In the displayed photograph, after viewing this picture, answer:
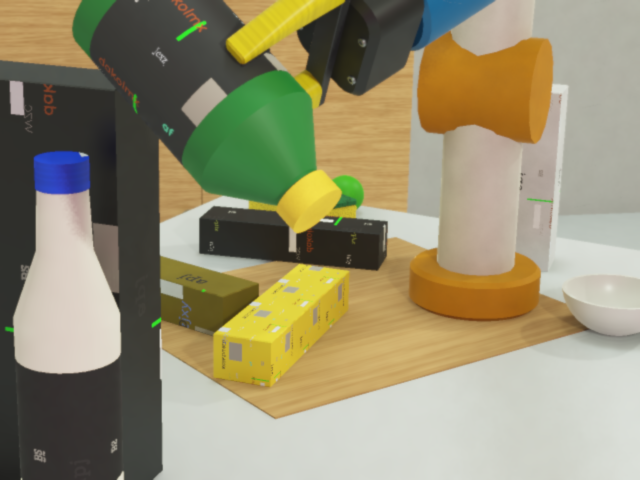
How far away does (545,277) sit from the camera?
50.74 inches

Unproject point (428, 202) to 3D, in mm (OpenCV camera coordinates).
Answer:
(385, -133, 4770)

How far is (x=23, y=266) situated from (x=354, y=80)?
249mm

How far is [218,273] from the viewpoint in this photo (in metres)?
1.154

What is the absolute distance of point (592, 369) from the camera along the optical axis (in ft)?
3.519

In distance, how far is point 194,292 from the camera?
111.8 centimetres

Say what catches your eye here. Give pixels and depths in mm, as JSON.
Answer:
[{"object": "box", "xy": [291, 247], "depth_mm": 1303}]

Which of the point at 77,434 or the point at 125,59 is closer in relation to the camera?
the point at 125,59

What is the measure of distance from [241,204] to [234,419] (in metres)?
0.567

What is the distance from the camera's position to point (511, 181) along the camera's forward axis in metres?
1.161

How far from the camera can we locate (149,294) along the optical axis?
2.741 ft

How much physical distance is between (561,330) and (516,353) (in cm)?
6.8

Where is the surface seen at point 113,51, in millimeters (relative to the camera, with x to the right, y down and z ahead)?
(-100, -92, 654)

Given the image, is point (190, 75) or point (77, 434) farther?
point (77, 434)

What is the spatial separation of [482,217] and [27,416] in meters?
0.514

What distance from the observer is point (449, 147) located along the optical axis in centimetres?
116.1

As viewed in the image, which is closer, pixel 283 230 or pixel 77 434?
pixel 77 434

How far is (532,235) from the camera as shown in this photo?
129.8 centimetres
